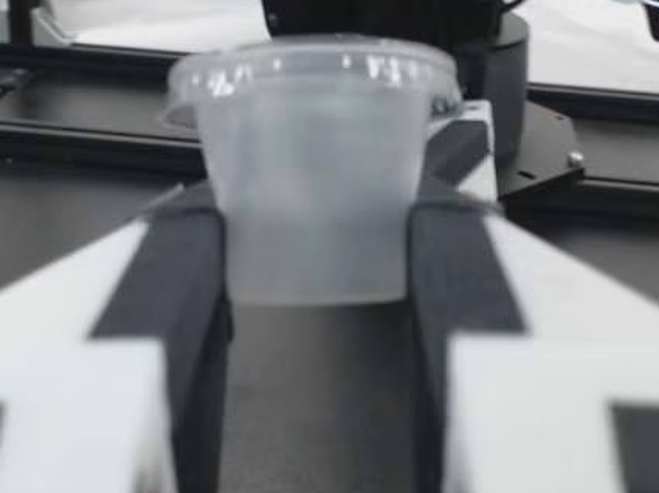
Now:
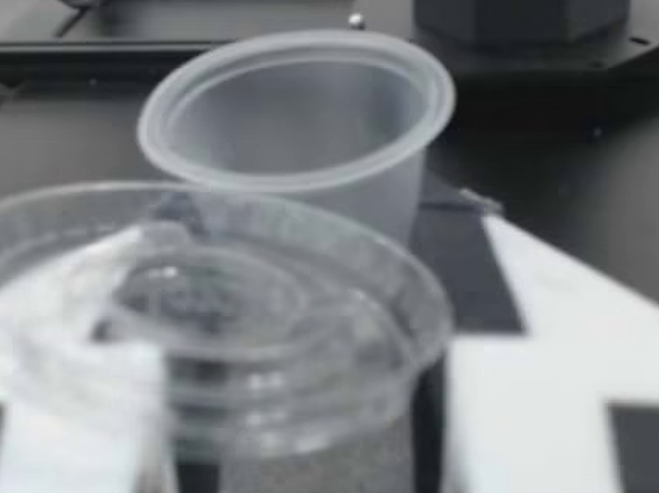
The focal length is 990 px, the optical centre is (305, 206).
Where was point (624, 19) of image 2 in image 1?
[514, 154]
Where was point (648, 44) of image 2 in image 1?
[536, 178]
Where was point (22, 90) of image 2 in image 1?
out of view
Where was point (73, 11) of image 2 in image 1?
out of view
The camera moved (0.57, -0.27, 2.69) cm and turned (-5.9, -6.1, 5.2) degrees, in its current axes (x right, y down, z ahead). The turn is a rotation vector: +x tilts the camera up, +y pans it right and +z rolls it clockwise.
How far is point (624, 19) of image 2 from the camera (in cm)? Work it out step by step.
In image 1: (514, 154)
Lens distortion: small
Without the rotation = (514, 154) rotated by (5.9, 6.1, -5.2) degrees = (620, 23)
Disparity in x = 620 - 624 = -4 px, too small to triangulate
Depth ≈ 53.3 cm
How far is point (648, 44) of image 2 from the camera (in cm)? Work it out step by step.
In image 1: (536, 178)
Lens distortion: small
Without the rotation = (536, 178) rotated by (5.9, 6.1, -5.2) degrees = (645, 46)
Disparity in x = 645 - 648 = -3 px, too small to triangulate
Depth ≈ 50.5 cm
